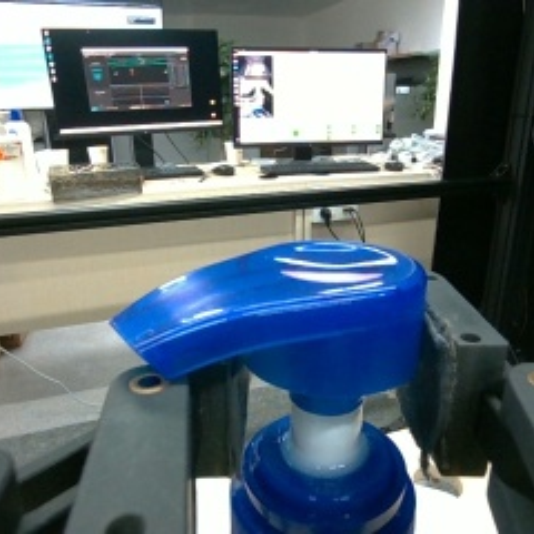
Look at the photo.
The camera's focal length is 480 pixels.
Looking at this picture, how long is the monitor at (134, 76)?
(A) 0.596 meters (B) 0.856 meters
A
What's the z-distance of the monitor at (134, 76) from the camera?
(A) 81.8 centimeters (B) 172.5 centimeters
B
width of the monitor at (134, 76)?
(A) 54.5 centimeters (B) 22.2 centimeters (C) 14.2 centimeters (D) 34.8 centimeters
D
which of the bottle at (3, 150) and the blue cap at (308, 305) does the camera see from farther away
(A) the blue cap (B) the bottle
B
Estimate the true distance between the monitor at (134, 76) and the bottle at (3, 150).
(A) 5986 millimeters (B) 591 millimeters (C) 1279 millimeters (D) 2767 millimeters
B
